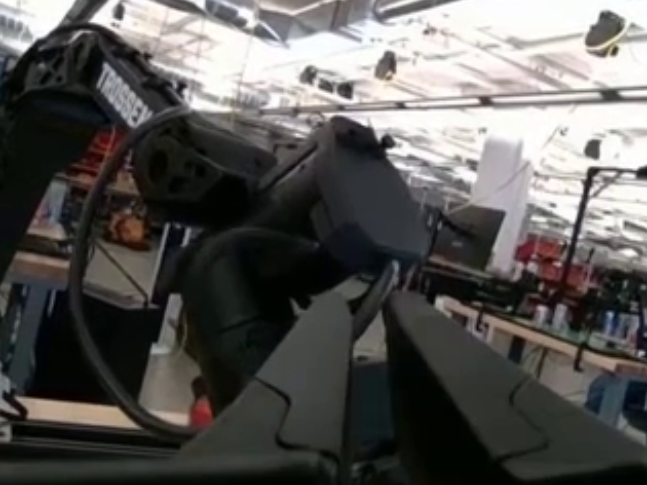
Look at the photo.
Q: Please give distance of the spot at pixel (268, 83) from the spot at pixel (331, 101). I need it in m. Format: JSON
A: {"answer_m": 0.5}
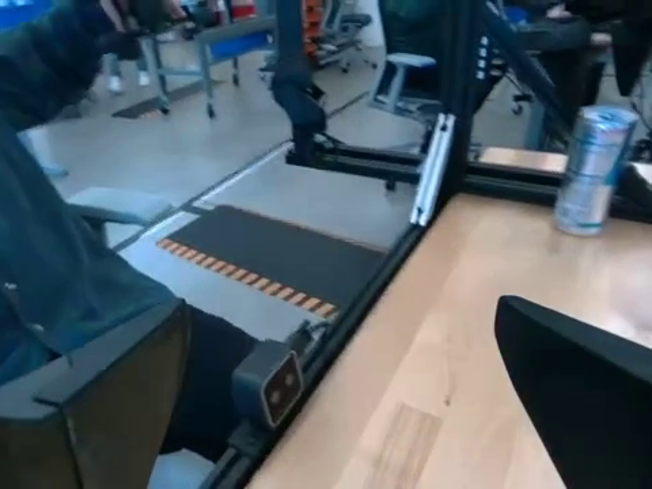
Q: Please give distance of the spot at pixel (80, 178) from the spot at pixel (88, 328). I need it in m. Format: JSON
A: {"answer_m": 3.0}
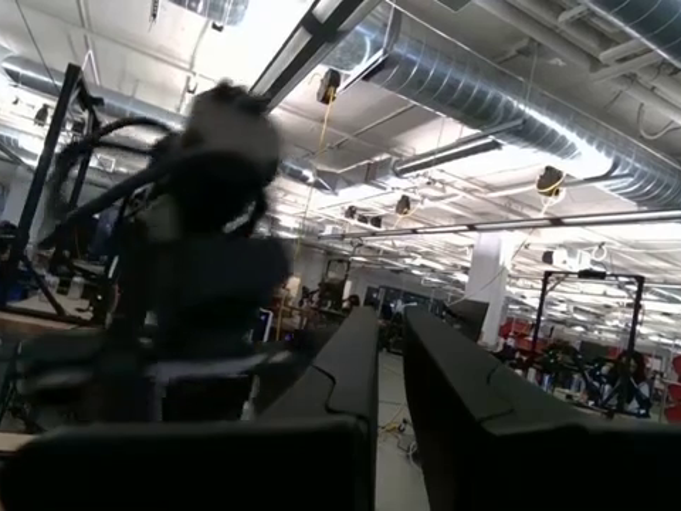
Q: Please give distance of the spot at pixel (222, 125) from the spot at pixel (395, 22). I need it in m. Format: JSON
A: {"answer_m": 2.6}
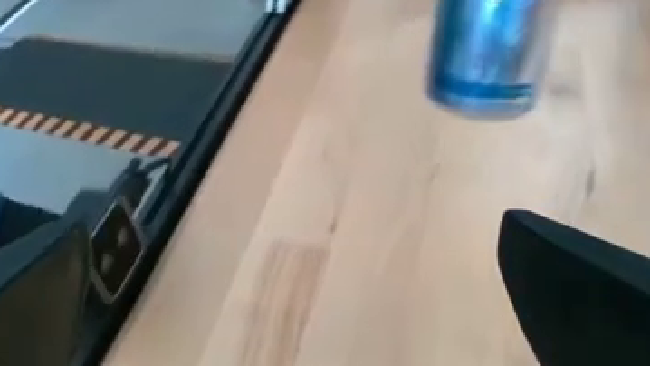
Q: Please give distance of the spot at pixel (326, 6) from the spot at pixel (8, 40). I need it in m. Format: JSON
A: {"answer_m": 2.1}
